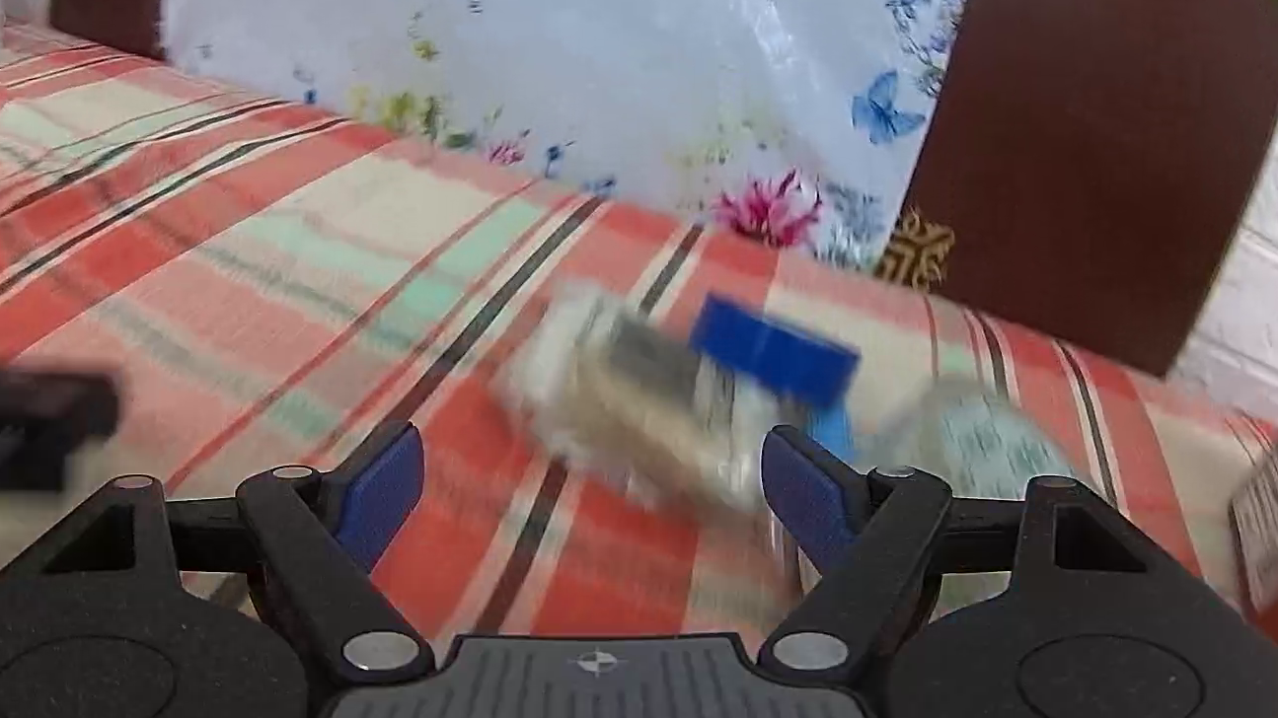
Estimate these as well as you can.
**Question:** Quick check: the blue box wider than 0.8 cm?
a. Yes b. No
**Answer:** a

**Question:** longest dimension the blue box
a. 5.2 cm b. 9.3 cm c. 2.9 cm
**Answer:** a

**Question:** How far does the camera sit from the blue box?
a. 20.9 cm b. 33.0 cm c. 8.4 cm d. 13.3 cm
**Answer:** a

